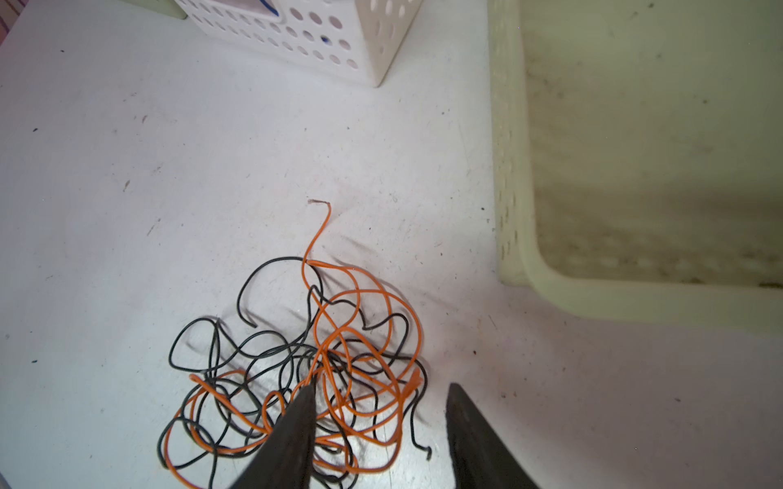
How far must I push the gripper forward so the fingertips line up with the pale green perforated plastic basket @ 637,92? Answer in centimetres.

12.3 cm

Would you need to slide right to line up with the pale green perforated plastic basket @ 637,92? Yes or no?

yes

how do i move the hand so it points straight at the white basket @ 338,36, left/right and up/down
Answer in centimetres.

left 2.0 cm, up 11.8 cm

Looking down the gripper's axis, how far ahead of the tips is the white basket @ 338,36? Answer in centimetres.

14.4 cm

